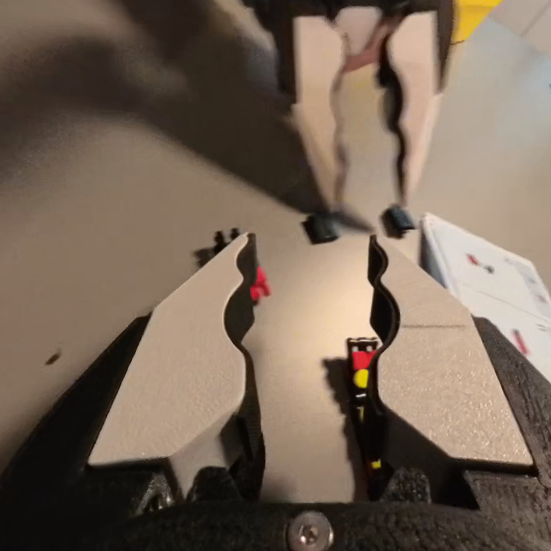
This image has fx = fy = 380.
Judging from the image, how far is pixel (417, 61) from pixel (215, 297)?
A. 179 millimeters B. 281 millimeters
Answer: A. 179 millimeters
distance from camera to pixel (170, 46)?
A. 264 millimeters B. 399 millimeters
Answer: A. 264 millimeters
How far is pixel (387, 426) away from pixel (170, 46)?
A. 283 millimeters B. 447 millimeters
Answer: A. 283 millimeters
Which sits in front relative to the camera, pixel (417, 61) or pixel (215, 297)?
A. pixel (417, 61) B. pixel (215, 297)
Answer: B. pixel (215, 297)
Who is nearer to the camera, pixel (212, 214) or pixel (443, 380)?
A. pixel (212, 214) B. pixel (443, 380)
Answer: B. pixel (443, 380)
